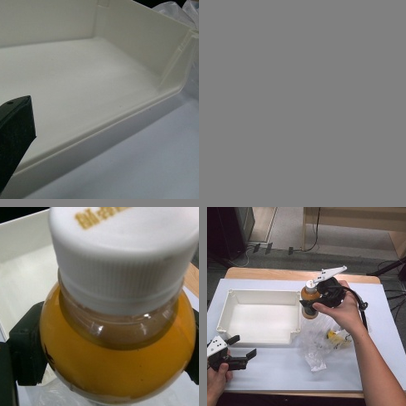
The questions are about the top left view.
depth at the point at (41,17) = 26.4 cm
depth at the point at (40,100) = 18.8 cm
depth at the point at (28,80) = 21.0 cm
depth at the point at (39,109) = 17.8 cm
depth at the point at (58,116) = 17.7 cm
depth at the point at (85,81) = 22.9 cm
